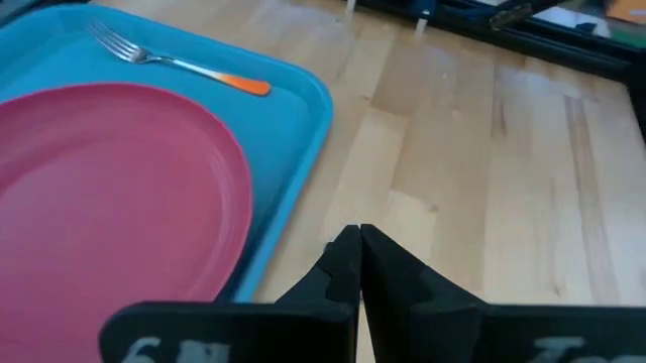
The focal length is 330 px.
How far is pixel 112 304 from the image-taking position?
221 millimetres

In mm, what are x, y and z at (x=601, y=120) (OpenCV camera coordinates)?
(343, -80, 403)

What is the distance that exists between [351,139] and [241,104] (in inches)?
4.78

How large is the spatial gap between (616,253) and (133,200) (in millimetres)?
429

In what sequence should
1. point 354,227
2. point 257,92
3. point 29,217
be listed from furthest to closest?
point 257,92
point 29,217
point 354,227

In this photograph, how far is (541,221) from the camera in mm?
310

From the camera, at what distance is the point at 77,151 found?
10.91 inches

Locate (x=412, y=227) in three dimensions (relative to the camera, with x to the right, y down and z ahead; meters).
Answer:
(0.077, 0.038, 0.291)

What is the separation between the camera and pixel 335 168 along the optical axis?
31.7 centimetres

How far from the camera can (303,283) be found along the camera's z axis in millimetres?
66

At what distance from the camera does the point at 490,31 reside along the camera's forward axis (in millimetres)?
457

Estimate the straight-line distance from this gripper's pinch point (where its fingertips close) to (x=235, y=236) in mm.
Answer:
148

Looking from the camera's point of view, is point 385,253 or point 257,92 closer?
point 385,253

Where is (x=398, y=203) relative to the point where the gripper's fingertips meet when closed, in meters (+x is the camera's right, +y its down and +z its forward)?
(0.057, -0.002, 0.194)

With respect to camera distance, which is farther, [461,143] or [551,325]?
[461,143]

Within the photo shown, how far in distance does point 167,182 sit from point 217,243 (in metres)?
0.076

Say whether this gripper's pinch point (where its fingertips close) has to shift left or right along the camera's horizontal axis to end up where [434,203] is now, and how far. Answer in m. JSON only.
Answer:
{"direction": "right", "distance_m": 0.092}

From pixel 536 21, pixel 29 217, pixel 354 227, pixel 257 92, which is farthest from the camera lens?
pixel 536 21

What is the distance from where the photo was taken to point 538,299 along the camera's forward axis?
26.7 centimetres

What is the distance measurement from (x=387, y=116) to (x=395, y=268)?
1.019ft

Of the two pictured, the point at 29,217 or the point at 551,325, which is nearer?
the point at 551,325

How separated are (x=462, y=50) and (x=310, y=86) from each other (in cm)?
24.6

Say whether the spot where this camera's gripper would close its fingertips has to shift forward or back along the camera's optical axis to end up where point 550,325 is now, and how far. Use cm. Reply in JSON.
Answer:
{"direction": "back", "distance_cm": 7.5}

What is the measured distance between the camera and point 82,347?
0.205 metres

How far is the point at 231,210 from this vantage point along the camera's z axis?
0.257 meters

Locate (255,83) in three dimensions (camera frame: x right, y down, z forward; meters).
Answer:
(-0.077, -0.112, 0.358)

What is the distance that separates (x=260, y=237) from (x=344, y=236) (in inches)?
7.03
